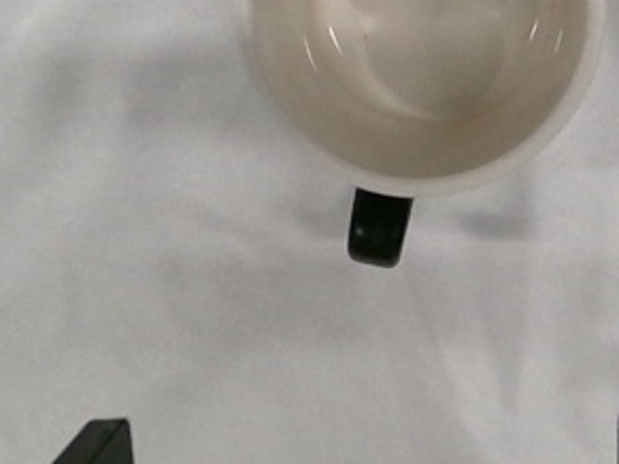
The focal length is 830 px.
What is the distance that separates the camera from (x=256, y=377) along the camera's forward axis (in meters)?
0.333

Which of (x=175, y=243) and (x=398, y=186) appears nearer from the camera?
(x=398, y=186)

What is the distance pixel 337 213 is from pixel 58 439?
0.147 m

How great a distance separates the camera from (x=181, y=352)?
0.336 metres

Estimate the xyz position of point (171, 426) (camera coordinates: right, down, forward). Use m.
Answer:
(-0.052, 0.075, 0.345)

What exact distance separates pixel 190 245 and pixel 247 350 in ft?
0.151

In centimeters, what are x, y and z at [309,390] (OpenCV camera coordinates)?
(0.1, 6.0, 33.0)

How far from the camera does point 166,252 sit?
0.325 metres

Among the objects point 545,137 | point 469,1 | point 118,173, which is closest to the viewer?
point 545,137

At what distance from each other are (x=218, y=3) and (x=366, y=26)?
54mm

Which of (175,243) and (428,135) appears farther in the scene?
(175,243)

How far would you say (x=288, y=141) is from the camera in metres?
0.304

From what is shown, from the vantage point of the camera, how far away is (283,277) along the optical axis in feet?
1.049

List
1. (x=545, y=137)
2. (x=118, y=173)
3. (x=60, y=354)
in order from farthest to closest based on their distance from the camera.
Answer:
1. (x=60, y=354)
2. (x=118, y=173)
3. (x=545, y=137)

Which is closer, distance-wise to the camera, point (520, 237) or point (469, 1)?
point (469, 1)

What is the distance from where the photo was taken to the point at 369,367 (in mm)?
323

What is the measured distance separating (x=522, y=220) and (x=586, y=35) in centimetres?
10.9

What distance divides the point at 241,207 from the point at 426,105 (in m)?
0.079

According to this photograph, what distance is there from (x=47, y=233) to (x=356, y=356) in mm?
126

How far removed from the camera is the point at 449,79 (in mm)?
285

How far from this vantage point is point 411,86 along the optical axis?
0.945 feet

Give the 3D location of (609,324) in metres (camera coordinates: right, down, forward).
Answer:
(0.111, 0.035, 0.300)

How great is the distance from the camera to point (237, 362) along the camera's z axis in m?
0.333
